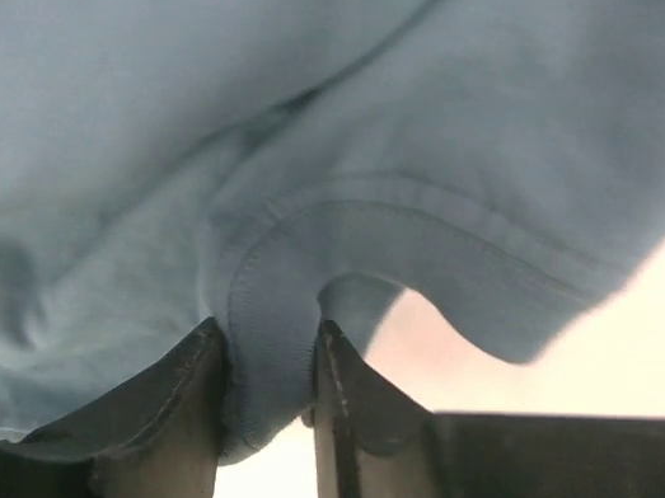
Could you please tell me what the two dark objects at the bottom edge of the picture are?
They appear to be the two dark fingers of a gripper.

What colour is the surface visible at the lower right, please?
Pale cream or off-white

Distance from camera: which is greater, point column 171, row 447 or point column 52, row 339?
Point column 52, row 339

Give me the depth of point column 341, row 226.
Approximately 14.5 centimetres

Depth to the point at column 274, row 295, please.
Approximately 14.2 centimetres

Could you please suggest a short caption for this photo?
Gripper holding a blue-grey garment's edge

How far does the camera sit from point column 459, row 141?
Approximately 14.4 centimetres

